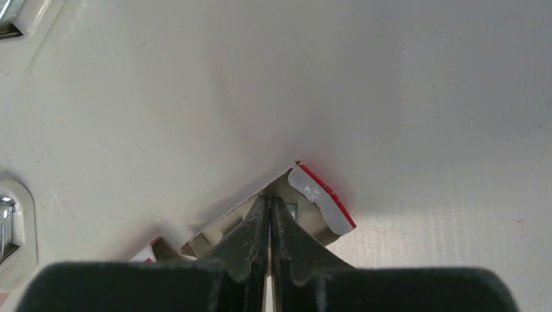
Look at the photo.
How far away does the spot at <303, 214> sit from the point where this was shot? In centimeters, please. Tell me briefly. 14.8 centimeters.
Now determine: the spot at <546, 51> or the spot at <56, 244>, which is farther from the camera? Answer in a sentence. I think the spot at <56, 244>.
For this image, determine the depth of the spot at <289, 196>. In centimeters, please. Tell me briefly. 14.8 centimeters, roughly.
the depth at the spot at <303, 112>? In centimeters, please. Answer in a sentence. The depth is 13.9 centimeters.
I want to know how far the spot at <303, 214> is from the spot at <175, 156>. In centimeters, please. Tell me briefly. About 6.9 centimeters, straight-line.
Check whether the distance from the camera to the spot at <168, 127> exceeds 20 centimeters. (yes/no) No.
